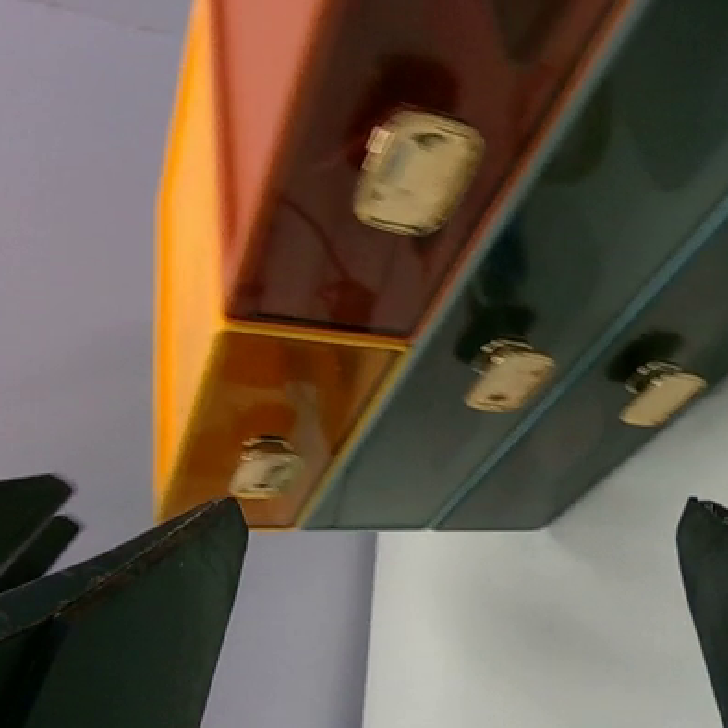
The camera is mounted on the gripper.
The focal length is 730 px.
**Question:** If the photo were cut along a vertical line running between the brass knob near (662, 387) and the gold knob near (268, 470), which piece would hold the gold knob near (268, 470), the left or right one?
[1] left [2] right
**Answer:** [1] left

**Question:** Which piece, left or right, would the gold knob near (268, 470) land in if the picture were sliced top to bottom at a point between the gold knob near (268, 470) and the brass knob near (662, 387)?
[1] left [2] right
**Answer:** [1] left

